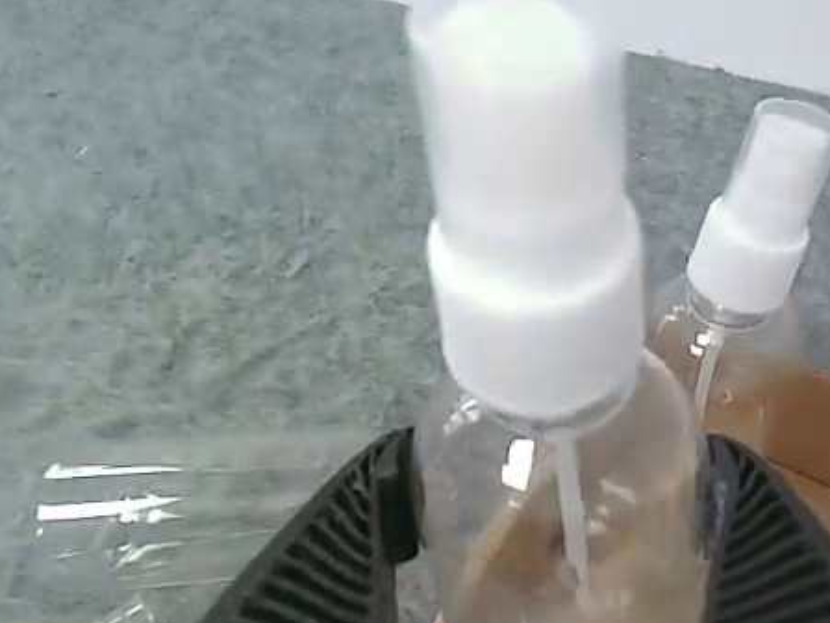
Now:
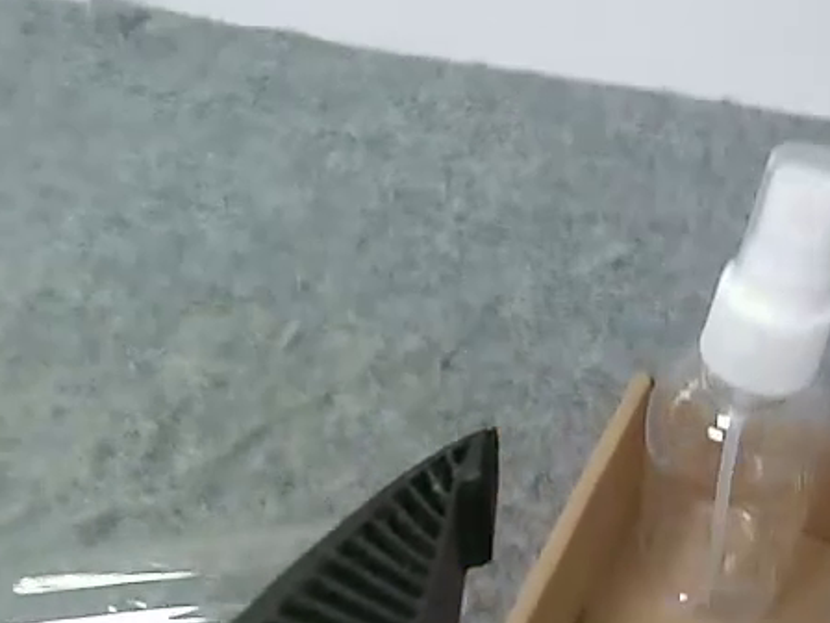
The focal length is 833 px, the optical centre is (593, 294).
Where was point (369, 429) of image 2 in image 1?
[371, 354]
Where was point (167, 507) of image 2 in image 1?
[182, 414]
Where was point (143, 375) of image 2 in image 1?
[158, 295]
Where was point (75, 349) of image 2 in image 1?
[92, 267]
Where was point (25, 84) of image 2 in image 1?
[39, 15]
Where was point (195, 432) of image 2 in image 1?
[208, 350]
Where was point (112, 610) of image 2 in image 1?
[129, 499]
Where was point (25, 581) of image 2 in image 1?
[53, 468]
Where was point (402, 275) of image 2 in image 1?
[405, 215]
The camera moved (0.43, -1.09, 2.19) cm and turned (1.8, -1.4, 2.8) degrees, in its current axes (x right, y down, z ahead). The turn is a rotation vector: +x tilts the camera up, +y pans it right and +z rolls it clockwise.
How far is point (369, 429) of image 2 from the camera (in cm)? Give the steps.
Same point in image 1: (371, 354)
Lens distortion: small
With the camera's turn undone = (371, 354) rotated by (-1.8, 1.4, -2.8) degrees = (396, 390)
Disparity in y = 390 - 429 = -39 px
Pixels from centre = 390 - 294 = 96 px
Depth = (focal length × move down - pixels from centre × move ahead) / disparity = (833 × (-1.09) - 96 × 2.19) / (-39) = (-907.97 - 210.24) / (-39) = -1118.21 / (-39) = 28.7 cm
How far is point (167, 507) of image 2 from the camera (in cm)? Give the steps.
Same point in image 1: (182, 414)
Lens distortion: small
With the camera's turn undone = (182, 414) rotated by (-1.8, 1.4, -2.8) degrees = (212, 459)
Disparity in y = 459 - 507 = -48 px
Pixels from centre = 459 - 294 = 165 px
Depth = (focal length × move down - pixels from centre × move ahead) / disparity = (833 × (-1.09) - 165 × 2.19) / (-48) = (-907.97 - 361.35) / (-48) = -1269.32 / (-48) = 26.4 cm
